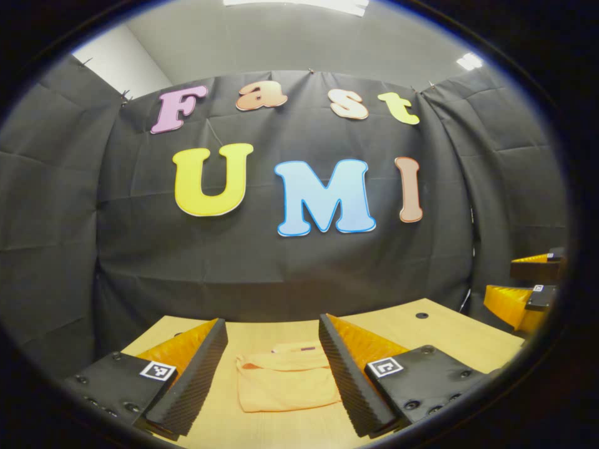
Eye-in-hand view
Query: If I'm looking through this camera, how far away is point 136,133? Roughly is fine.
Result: Its depth is about 63 cm.
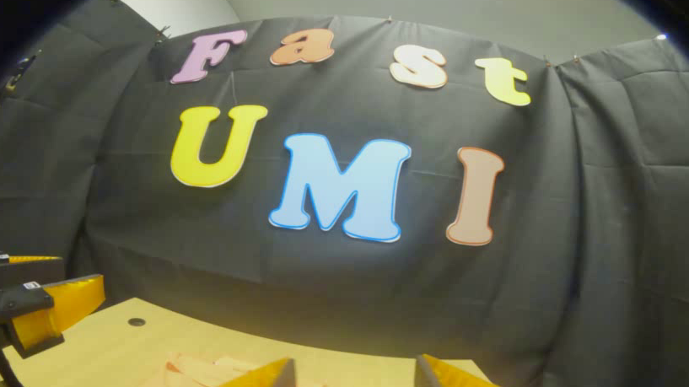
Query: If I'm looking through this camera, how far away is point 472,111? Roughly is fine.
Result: Its depth is about 74 cm.
